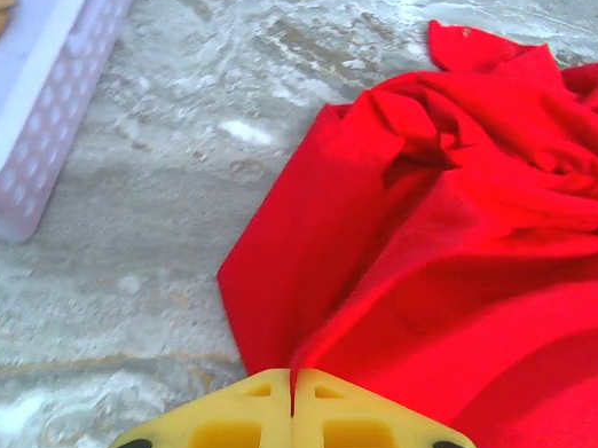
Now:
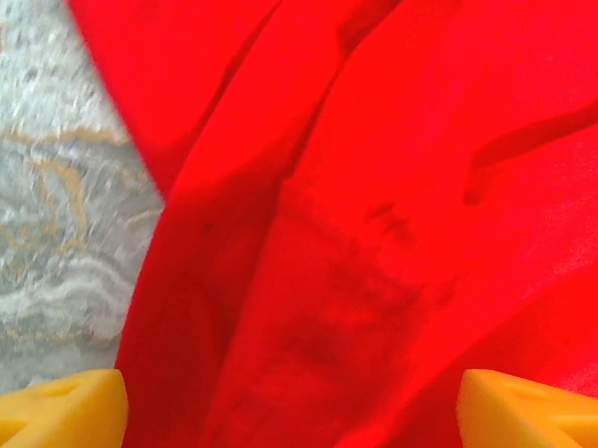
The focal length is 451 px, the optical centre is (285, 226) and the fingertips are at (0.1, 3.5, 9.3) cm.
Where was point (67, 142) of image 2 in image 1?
[206, 360]
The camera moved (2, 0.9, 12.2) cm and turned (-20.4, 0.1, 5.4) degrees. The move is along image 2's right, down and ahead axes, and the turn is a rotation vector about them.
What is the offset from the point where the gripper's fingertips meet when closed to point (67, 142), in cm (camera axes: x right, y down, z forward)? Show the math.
In image 1: (206, 360)
Lens distortion: small
Corrected for the turn = (206, 360) rotated by (20.4, -0.1, -5.4) degrees = (214, 202)
Shift in x = 214 - 67 = 147 px
Pixels from centre = 214 - 285 = -71 px
Depth = (focal length × move right - pixels from centre × move ahead) / shift = (451 × 2 - (-71) × 12.2) / 147 = (902 - (-866.2)) / 147 = 1768.2 / 147 = 12.0 cm
Right of the camera = (x - centre x) × depth / focal length = (67 - 285) × 12.0 / 451 = -5.8 cm
Down from the camera = (y - centre y) × depth / focal length = (142 - 226) × 12.0 / 451 = -2.2 cm
From the fingertips = (right, down, depth) - fingertips = (-5.8, -2.2, 12.0) - (0.1, 3.5, 9.3) = (-5.9, -5.7, 2.7) cm
Would closing now pinch that exact spot? no
